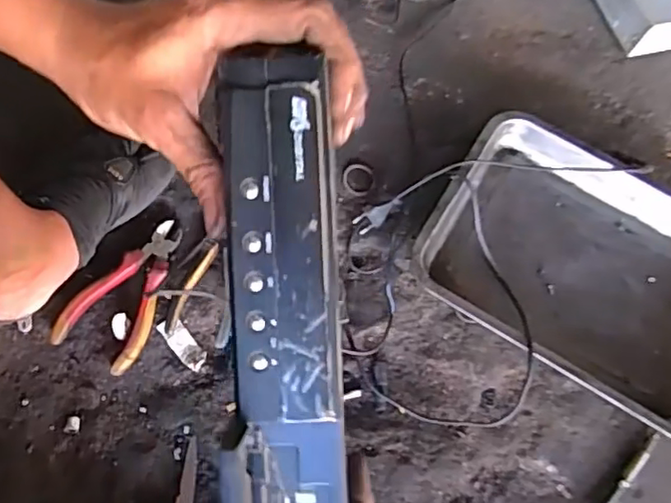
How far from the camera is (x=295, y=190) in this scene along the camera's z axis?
0.287 metres

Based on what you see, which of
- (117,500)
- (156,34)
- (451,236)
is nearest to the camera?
(156,34)

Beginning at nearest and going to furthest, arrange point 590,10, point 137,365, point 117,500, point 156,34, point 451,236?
1. point 156,34
2. point 117,500
3. point 137,365
4. point 451,236
5. point 590,10

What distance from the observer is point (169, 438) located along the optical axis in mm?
616

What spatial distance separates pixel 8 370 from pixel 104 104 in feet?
1.431

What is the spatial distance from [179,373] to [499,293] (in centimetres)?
37.0

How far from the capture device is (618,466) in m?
0.650

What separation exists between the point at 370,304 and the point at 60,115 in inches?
17.26

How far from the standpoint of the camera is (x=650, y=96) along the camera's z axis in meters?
0.848

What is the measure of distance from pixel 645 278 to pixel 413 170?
29.0 cm

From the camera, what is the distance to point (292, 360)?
28.8 cm

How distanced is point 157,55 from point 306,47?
7.1 cm

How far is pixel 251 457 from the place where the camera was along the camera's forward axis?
296 millimetres

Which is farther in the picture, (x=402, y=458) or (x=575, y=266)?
(x=575, y=266)

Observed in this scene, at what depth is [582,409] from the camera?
26.41 inches

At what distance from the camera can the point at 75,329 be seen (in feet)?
2.124

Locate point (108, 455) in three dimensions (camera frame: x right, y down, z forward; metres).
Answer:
(-0.230, 0.206, 0.602)

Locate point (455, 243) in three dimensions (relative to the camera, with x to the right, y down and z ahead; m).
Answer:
(0.137, -0.009, 0.721)

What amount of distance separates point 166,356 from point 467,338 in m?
0.330

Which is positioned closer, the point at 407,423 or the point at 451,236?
the point at 407,423

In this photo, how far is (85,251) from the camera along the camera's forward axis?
59.8 cm

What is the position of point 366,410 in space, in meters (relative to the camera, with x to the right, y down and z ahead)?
(0.033, 0.170, 0.657)

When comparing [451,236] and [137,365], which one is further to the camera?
[451,236]
